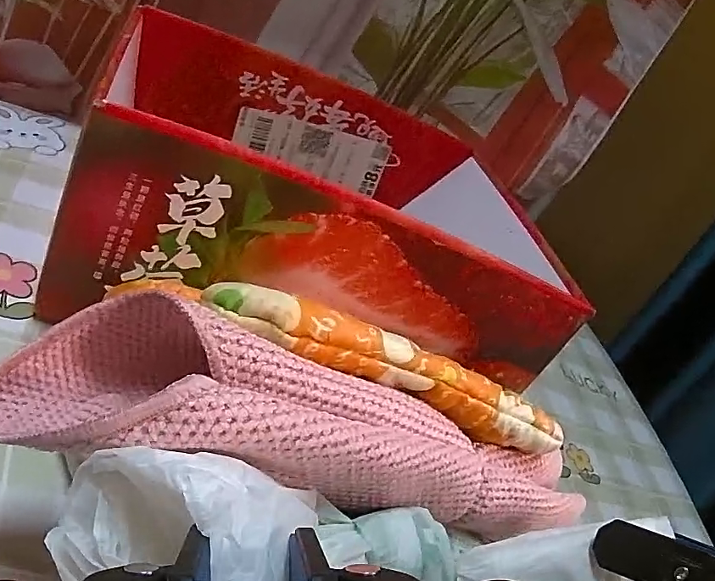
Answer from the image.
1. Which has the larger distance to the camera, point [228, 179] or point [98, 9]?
I think point [98, 9].
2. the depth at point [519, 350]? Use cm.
38.1 cm.
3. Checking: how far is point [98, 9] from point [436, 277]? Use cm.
Approximately 43.2 cm.
